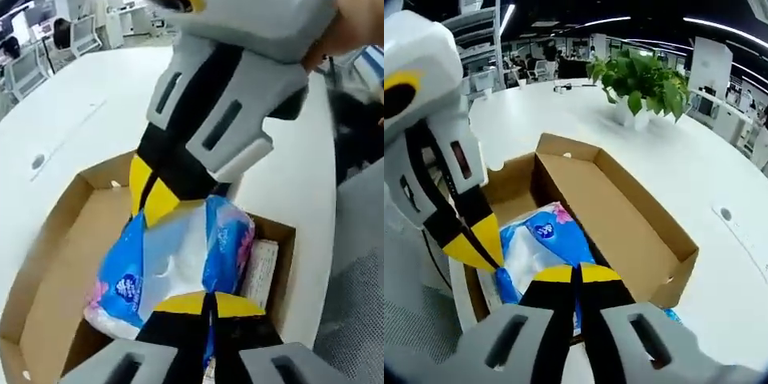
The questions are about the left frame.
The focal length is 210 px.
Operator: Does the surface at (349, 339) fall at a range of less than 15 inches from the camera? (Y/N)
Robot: Y
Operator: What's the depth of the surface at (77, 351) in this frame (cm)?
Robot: 13.4 centimeters
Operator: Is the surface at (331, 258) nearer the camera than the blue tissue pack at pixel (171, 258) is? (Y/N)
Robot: N
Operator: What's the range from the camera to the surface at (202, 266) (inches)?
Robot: 5.0 inches
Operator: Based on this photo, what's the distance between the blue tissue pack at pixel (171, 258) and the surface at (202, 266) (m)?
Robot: 0.020 meters
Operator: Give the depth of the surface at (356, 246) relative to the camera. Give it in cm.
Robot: 23.3 centimeters
